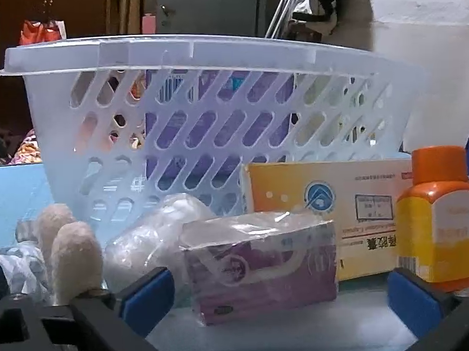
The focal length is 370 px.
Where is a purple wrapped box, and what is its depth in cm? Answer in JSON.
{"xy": [263, 268], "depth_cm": 14.1}
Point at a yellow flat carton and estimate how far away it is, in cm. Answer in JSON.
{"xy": [330, 198], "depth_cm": 20.9}
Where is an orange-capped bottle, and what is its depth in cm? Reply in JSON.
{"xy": [443, 217], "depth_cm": 17.6}
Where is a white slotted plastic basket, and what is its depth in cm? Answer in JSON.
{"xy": [209, 113], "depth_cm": 20.1}
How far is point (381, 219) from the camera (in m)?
0.21
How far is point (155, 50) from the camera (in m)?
0.17
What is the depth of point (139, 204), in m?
0.21
